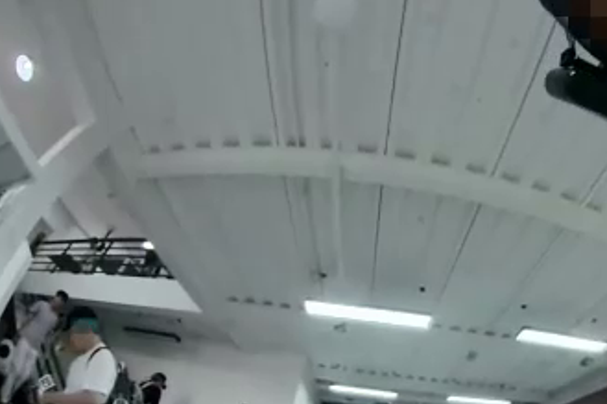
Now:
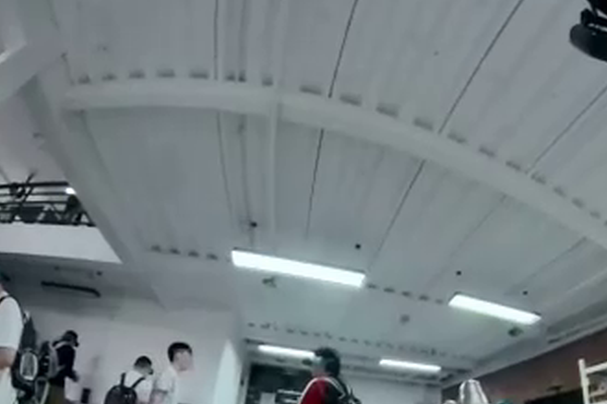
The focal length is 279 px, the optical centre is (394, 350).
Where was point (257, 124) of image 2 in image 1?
[321, 186]
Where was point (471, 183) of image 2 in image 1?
[528, 219]
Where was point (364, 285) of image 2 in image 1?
[430, 325]
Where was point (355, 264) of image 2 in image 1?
[421, 307]
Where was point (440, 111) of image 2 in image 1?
[490, 154]
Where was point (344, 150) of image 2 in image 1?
[403, 201]
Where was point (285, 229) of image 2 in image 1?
[352, 278]
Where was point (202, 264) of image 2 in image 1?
[275, 312]
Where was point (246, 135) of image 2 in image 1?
[311, 196]
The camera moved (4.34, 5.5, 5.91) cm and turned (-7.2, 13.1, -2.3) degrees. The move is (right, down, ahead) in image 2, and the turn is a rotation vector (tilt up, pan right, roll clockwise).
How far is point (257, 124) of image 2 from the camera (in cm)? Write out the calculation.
In image 1: (321, 186)
Lens distortion: too large to triangulate
Estimated depth ≈ 146.5 cm
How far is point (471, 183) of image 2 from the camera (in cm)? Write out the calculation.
In image 1: (528, 219)
Lens distortion: too large to triangulate
Estimated depth ≈ 194.0 cm
